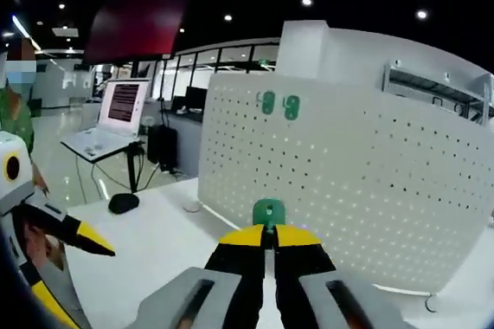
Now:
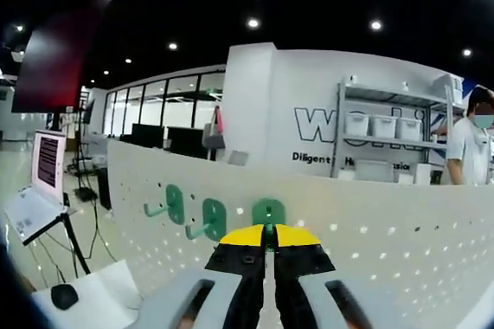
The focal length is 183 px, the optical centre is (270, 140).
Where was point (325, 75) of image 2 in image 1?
[373, 57]
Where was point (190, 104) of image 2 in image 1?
[242, 73]
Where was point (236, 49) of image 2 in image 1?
[290, 24]
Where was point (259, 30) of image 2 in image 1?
[312, 8]
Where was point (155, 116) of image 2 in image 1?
[205, 82]
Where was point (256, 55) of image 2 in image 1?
[309, 31]
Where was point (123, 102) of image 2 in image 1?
[173, 69]
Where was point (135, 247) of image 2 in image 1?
[218, 146]
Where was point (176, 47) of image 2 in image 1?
[231, 18]
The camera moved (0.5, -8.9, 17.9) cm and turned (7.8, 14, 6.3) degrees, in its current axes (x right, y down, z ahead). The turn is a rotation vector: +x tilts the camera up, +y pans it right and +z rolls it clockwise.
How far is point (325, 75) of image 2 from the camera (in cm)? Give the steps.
In image 1: (373, 57)
Lens distortion: too large to triangulate
Depth: about 242.9 cm
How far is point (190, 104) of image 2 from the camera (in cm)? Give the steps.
In image 1: (242, 73)
Lens distortion: too large to triangulate
Depth: about 359.9 cm
